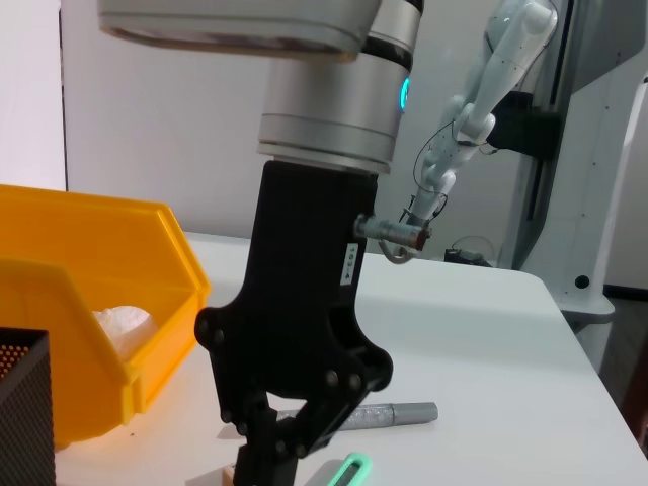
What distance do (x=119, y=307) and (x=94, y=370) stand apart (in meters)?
0.107

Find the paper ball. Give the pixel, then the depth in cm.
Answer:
(122, 325), 42.0 cm

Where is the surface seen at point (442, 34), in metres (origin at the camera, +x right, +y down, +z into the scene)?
(0.423, -0.709, 2.091)

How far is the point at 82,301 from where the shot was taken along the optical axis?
0.322 metres

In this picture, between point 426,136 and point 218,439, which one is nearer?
point 218,439

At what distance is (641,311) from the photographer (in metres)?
2.678

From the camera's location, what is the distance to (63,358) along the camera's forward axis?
13.26 inches

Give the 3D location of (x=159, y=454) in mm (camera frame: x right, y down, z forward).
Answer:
(-93, 124, 367)

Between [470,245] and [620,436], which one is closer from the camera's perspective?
[620,436]

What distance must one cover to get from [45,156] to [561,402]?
63.1 cm

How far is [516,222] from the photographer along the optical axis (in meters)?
2.008

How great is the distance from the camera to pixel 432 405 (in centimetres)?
42.1

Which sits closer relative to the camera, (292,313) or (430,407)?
(292,313)

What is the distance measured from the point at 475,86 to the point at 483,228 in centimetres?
54.6

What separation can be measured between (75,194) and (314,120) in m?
0.290

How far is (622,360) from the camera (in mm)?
2217

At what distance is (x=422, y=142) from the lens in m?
2.192

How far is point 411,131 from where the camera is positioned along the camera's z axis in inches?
85.90
